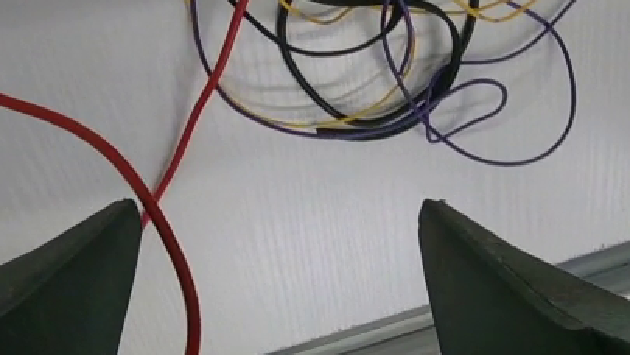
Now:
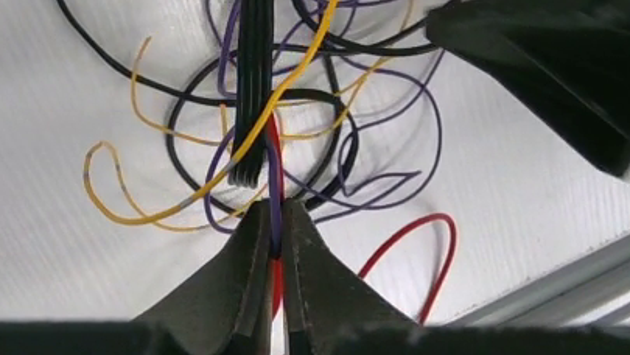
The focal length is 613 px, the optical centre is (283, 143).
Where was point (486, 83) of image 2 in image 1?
[621, 32]
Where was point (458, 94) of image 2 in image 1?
[588, 40]
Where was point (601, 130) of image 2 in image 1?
moved
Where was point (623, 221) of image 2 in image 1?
out of view
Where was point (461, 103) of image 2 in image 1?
[588, 51]
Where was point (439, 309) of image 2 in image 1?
hidden
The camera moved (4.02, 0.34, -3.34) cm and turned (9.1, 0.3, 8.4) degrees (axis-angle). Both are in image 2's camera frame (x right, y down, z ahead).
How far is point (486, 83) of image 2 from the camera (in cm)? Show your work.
In image 1: (621, 32)
Lens distortion: small
With the camera's turn undone = (621, 32) rotated by (-9.1, -0.3, -8.4) degrees = (597, 84)
Disparity in x = 597 - 486 = 111 px
Pixels from centre = 597 - 283 = 314 px
Depth = (focal length * move right - pixels from centre * move ahead) / disparity = (613 * 4.02 - 314 * (-3.34)) / 111 = (2464.26 - (-1048.76)) / 111 = 3513.02 / 111 = 31.6 cm
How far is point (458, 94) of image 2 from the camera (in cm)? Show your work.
In image 1: (588, 40)
Lens distortion: small
With the camera's turn undone = (588, 40) rotated by (-9.1, -0.3, -8.4) degrees = (567, 96)
Disparity in x = 567 - 458 = 109 px
Pixels from centre = 567 - 283 = 284 px
Depth = (focal length * move right - pixels from centre * move ahead) / disparity = (613 * 4.02 - 284 * (-3.34)) / 109 = (2464.26 - (-948.56)) / 109 = 3412.82 / 109 = 31.3 cm
